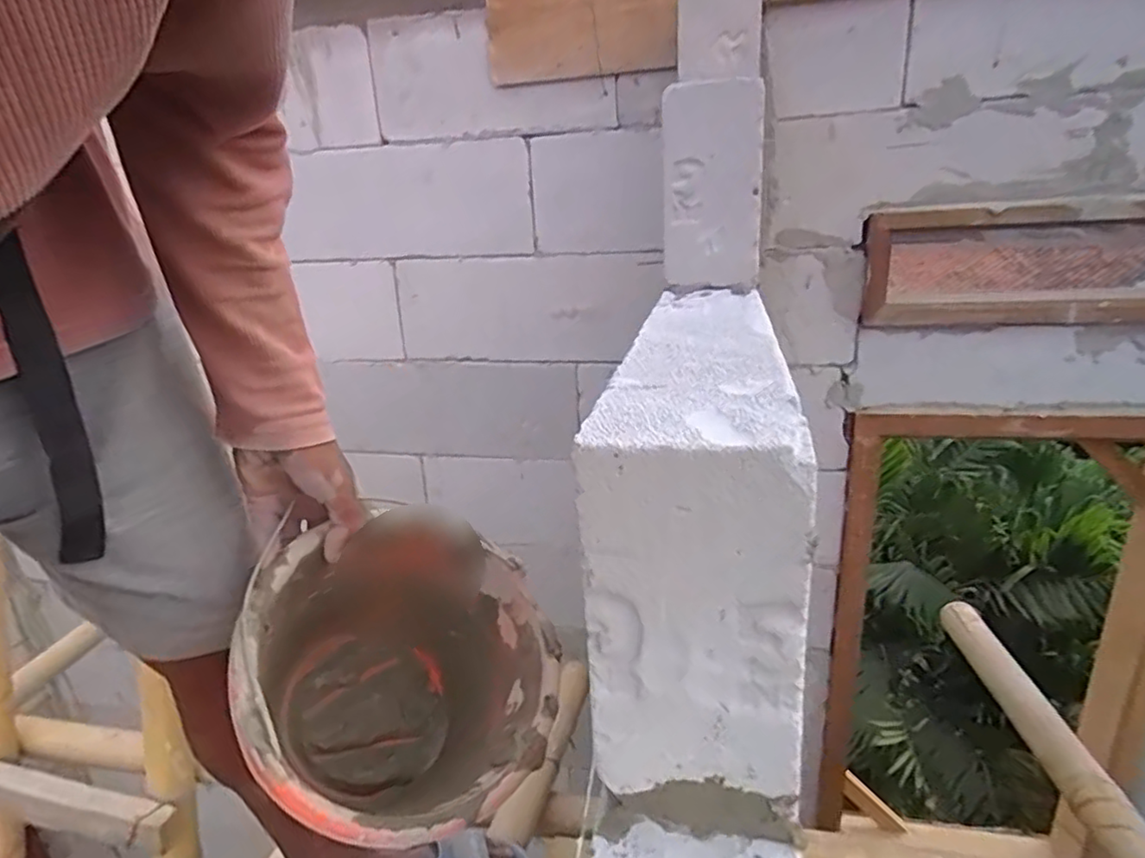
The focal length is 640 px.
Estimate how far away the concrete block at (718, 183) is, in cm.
67.0
